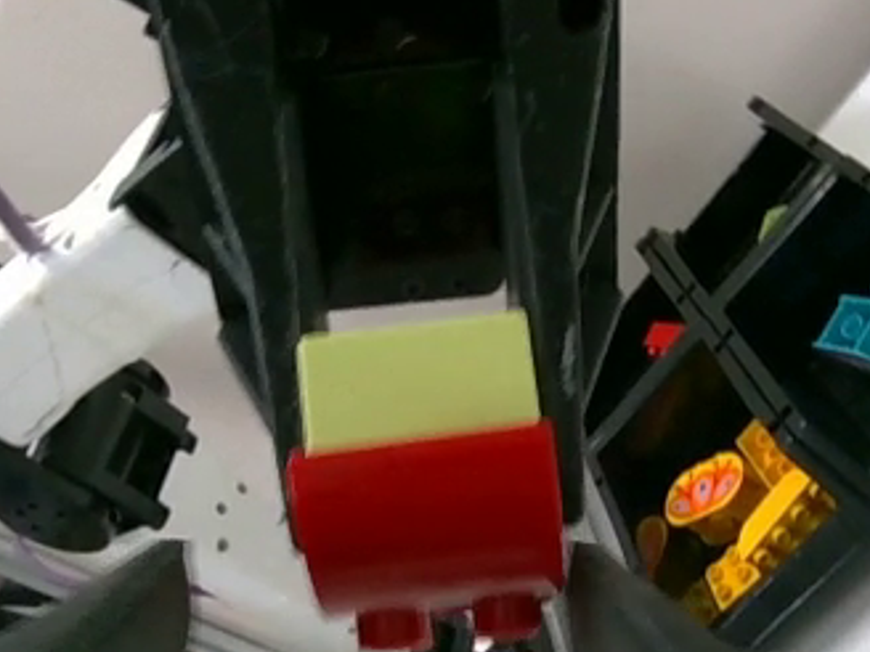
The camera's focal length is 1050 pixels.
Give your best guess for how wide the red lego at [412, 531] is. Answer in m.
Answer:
around 0.031 m
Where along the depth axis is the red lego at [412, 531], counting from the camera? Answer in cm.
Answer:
around 12.7 cm
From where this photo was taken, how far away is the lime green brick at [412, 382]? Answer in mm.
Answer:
around 143 mm
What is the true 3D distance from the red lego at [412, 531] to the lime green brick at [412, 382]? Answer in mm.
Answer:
around 25 mm
